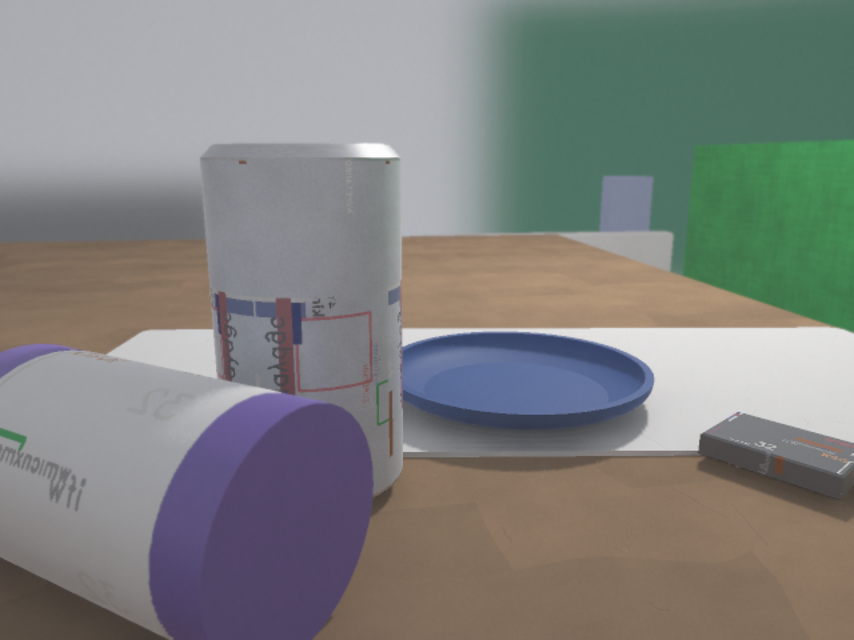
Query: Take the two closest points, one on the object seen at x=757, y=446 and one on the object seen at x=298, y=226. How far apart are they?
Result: roughly 121 mm
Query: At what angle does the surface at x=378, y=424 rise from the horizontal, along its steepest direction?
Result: roughly 90 degrees
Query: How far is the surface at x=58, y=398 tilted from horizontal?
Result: roughly 30 degrees
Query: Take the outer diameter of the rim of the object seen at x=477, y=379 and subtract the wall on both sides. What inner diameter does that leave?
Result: roughly 126 mm
